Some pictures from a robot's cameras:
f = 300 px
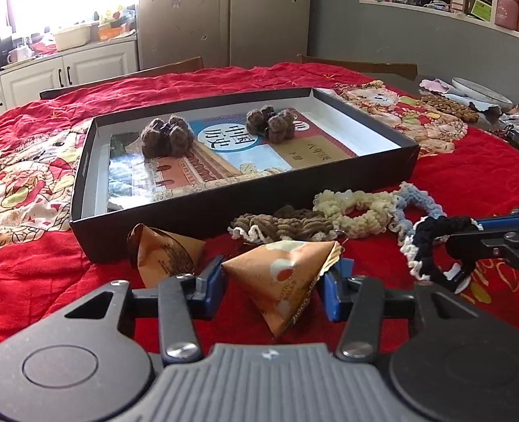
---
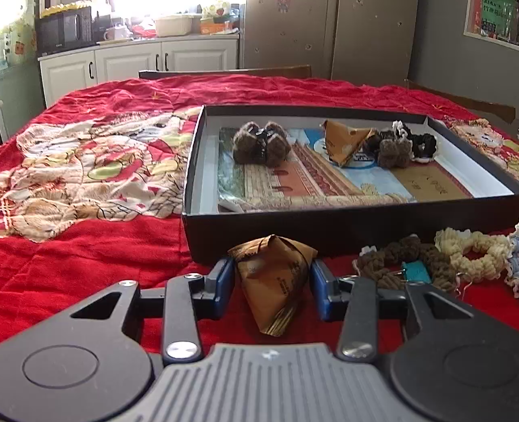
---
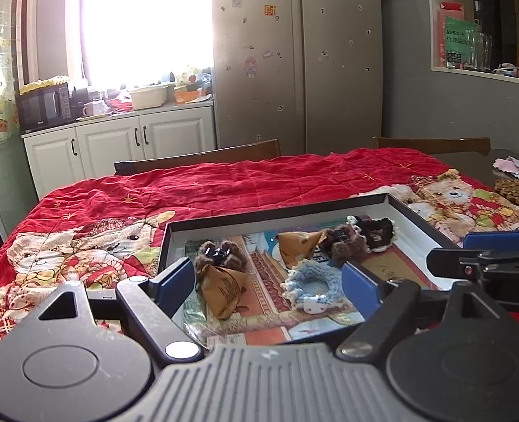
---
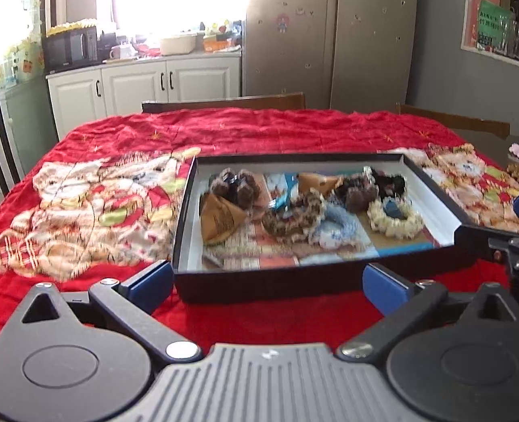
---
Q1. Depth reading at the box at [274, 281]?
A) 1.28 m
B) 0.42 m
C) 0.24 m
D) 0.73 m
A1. C

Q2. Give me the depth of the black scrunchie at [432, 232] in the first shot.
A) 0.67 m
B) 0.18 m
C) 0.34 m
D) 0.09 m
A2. B

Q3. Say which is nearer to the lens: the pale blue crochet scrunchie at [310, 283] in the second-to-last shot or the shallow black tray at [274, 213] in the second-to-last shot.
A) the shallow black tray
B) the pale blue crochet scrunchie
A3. B

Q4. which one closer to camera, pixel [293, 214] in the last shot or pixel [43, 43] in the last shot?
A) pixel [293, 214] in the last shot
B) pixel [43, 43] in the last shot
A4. A

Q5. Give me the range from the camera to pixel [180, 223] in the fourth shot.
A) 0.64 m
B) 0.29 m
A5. B

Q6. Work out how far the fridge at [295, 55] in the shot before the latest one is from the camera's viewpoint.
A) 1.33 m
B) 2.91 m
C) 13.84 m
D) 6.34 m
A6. A

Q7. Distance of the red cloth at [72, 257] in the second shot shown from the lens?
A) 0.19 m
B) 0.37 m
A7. A

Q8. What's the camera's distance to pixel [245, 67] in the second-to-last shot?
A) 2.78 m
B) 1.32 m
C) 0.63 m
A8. B

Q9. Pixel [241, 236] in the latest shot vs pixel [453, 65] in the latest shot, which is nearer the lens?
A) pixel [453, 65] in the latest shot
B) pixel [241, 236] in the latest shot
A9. B

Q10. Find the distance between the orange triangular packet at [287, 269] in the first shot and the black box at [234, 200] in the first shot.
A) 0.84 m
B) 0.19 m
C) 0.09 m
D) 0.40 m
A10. C

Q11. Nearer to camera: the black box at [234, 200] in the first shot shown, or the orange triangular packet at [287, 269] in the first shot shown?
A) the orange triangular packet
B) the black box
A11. A

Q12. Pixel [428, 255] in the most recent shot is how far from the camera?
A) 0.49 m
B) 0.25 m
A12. B

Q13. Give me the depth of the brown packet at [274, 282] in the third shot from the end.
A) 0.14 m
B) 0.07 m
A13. A

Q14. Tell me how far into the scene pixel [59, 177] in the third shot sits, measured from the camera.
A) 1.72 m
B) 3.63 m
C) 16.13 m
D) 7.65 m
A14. A

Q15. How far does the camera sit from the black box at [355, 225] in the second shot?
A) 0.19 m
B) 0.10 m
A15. A

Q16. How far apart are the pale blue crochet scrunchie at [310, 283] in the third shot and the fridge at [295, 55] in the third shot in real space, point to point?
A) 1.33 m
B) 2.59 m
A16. A

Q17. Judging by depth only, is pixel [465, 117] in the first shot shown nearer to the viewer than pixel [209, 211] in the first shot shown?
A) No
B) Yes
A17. A

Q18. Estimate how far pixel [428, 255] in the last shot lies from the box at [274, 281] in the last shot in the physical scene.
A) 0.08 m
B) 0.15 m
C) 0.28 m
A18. B

